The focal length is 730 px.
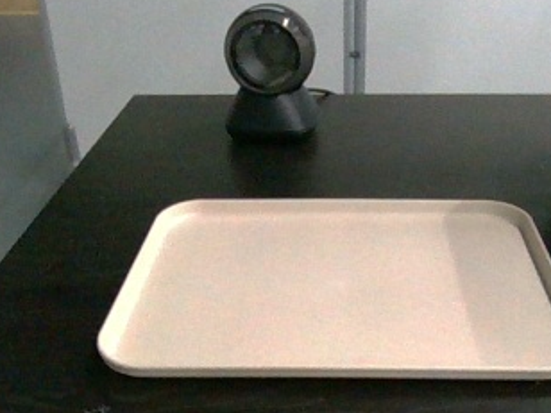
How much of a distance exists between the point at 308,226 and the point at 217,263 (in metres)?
0.088

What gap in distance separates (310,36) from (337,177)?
15.9 cm

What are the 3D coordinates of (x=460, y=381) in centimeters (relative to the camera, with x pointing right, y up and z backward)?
(11.0, -10.4, -41.3)

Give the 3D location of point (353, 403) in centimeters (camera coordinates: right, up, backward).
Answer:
(4.5, -11.4, -40.5)

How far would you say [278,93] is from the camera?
75.0 centimetres

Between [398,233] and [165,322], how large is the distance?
20.1 cm

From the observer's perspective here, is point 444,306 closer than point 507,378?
No

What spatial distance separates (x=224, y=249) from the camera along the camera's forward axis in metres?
0.567

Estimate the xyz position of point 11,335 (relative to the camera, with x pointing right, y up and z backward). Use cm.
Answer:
(-17.3, -8.6, -48.4)

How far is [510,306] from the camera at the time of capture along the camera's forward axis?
472 mm

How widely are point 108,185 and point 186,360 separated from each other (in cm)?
28.8

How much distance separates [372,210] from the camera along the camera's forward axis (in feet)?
1.976

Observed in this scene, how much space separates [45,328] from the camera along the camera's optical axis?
490 mm

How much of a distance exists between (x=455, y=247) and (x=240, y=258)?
0.542 ft

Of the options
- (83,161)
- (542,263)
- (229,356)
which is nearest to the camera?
(229,356)

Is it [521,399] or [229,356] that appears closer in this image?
[521,399]

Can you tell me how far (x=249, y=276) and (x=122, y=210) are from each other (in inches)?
6.49

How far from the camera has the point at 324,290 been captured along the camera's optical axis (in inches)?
19.99

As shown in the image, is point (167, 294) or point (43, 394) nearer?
point (43, 394)

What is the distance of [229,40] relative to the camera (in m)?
0.742

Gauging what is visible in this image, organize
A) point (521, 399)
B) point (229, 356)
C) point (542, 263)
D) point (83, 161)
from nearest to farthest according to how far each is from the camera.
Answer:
point (521, 399) → point (229, 356) → point (542, 263) → point (83, 161)

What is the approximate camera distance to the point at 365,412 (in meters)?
0.398

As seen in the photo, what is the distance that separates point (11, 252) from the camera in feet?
1.918
